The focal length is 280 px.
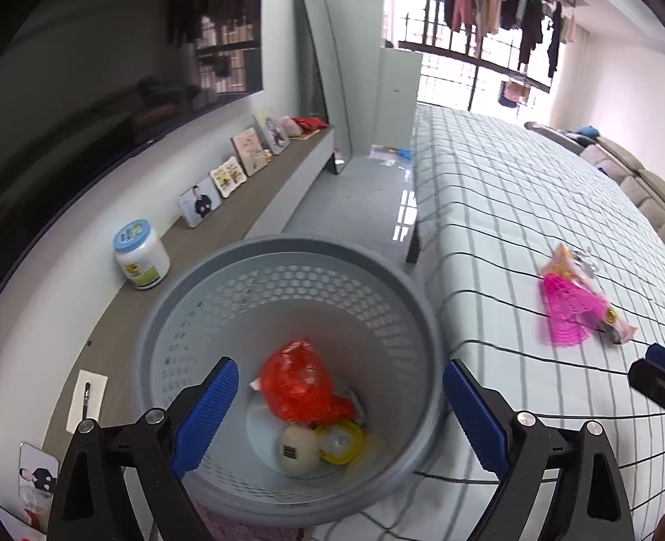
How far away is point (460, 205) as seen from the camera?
0.951 feet

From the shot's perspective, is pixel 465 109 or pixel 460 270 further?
pixel 465 109

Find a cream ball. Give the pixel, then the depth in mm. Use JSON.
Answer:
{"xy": [299, 451], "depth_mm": 307}

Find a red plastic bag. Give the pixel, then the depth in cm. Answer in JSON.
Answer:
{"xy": [296, 384], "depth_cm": 32.2}

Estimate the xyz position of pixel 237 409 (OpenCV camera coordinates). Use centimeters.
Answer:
(-14.6, 20.8, 35.8)

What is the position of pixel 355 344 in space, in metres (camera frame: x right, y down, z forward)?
(0.028, 0.092, 0.333)

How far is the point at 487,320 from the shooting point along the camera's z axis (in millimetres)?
179

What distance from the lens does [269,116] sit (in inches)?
48.72

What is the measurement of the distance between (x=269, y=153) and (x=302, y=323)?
1114mm

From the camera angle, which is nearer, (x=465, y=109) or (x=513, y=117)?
(x=513, y=117)

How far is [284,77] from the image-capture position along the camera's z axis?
1.39 meters

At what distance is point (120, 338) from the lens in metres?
0.53

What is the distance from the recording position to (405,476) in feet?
0.43

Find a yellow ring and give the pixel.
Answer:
(341, 439)

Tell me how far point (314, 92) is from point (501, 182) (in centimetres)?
178.0

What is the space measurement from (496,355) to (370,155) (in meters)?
2.39

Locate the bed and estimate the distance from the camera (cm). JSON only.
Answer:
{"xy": [519, 201], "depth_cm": 32.3}

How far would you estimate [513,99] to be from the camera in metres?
2.40

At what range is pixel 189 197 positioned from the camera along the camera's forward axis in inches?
31.65

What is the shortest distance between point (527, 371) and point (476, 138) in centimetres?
59.1

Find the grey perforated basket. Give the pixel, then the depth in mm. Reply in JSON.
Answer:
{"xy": [234, 299], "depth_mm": 300}

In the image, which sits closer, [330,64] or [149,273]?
[149,273]
